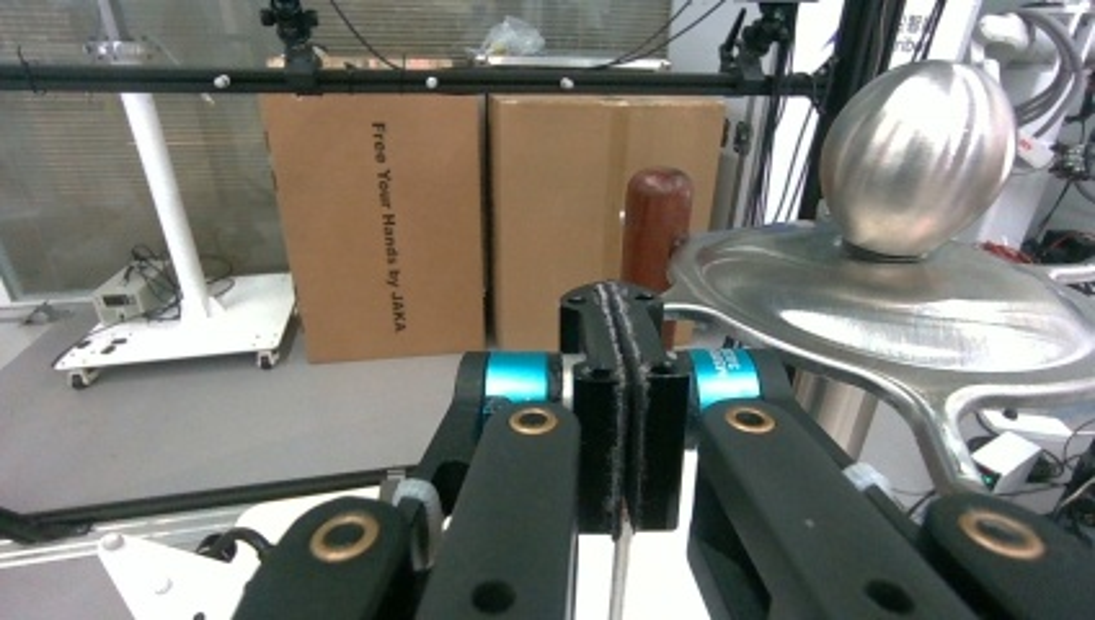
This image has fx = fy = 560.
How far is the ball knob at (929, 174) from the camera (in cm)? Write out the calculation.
Actual size: about 3.2 cm
Edges: (870, 84), (964, 226)
Size in the image = sqrt((964 - 870)^2 + (226 - 84)^2) = 170 px
Depth = focal length * actual size / size in the image = 560 * 3.2 / 170 = 10.5 cm
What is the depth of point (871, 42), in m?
1.07
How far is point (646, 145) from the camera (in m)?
1.79
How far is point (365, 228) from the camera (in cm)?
178.9
